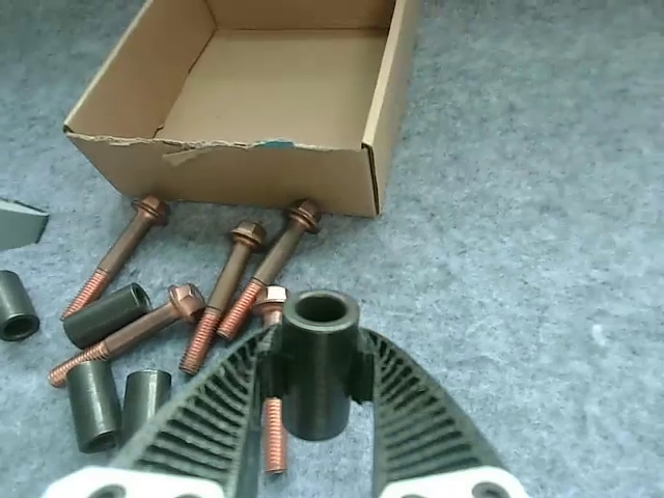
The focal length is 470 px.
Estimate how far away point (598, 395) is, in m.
0.177
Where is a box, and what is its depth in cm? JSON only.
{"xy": [261, 103], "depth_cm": 28.9}
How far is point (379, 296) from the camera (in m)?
0.212
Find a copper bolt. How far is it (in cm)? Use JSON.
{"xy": [185, 303], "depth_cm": 20.8}
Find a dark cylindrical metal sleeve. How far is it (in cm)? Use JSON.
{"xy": [19, 322], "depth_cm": 22.7}
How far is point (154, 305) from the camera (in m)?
0.227
